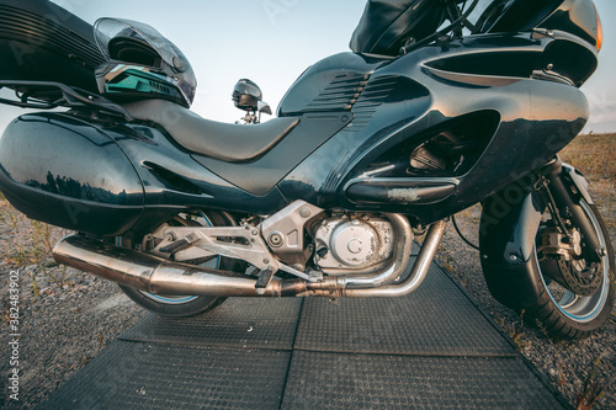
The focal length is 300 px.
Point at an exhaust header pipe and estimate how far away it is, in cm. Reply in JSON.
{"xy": [219, 280], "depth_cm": 96.9}
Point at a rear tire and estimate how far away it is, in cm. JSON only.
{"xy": [186, 301], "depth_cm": 126.4}
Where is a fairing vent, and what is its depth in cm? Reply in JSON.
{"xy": [441, 149], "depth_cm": 99.4}
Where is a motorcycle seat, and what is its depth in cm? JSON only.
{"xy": [212, 131], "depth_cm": 100.1}
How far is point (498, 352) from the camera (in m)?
1.02
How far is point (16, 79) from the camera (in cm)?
93.7
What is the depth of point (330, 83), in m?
0.97
